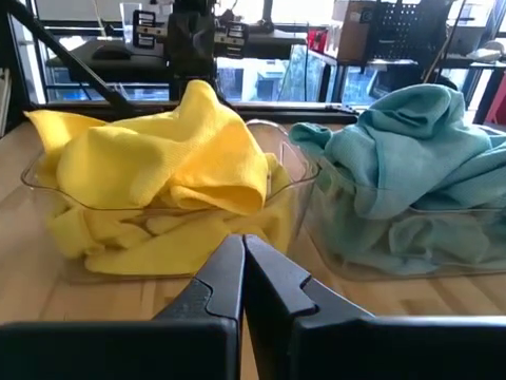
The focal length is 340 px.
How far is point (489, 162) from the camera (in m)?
0.290
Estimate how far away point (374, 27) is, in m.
2.157
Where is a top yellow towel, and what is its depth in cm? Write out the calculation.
Position in the image: (181, 157)
Edges: (55, 179), (255, 141)
Size in pixels = √((255 − 55)² + (179 − 141)²) = 204 px
Real size ≈ 17.5 cm
Distance from the camera = focal length × real size ÷ size in pixels = 340 × 17.5 ÷ 204 = 29.2 cm
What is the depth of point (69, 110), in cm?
74.8
